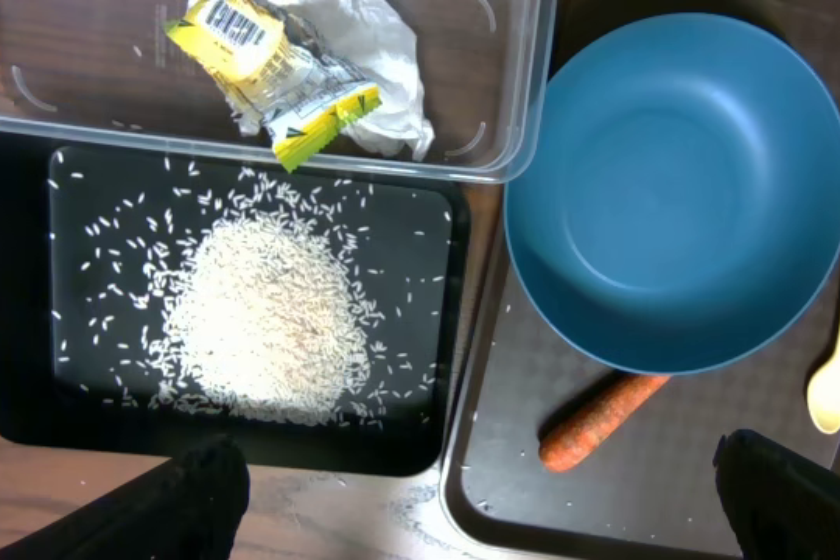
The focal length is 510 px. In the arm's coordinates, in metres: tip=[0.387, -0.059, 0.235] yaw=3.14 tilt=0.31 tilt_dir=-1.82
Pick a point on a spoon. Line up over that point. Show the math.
Spoon: pixel (833, 383)
Spot straight below the gripper: (448, 275)
Offset right in the image ≈ 0.272 m
Offset up in the image ≈ -0.077 m
Image right, in the arm's axes = (cos(yaw), sin(yaw)) = (cos(3.14), sin(3.14)) = (-1.000, 0.002)
Image up, in the arm's axes = (-sin(yaw), cos(yaw)) = (-0.002, -1.000)
Move = offset right × image right + offset up × image up = 0.272 × (-1.000, 0.002) + (-0.077) × (-0.002, -1.000) = (-0.272, 0.078) m
Target = tip + move = (0.387, -0.059) + (-0.272, 0.078) = (0.115, 0.019) m
Distance to move = √((-0.272)² + 0.078²) = 0.283 m
Lined up already (within 0.02 m)? 0.283 ≥ 0.02, so no
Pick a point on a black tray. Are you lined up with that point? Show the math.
Black tray: pixel (41, 411)
Spot straight below the gripper: (448, 275)
Offset right in the image ≈ -0.260 m
Offset up in the image ≈ -0.085 m
Image right, in the arm's axes = (cos(yaw), sin(yaw)) = (cos(3.14), sin(3.14)) = (-1.000, 0.002)
Image up, in the arm's axes = (-sin(yaw), cos(yaw)) = (-0.002, -1.000)
Move = offset right × image right + offset up × image up = -0.260 × (-1.000, 0.002) + (-0.085) × (-0.002, -1.000) = (0.260, 0.084) m
Target = tip + move = (0.387, -0.059) + (0.260, 0.084) = (0.647, 0.025) m
Distance to move = √(0.260² + 0.084²) = 0.273 m
Lined up (within 0.02 m)? 0.273 ≥ 0.02, so no
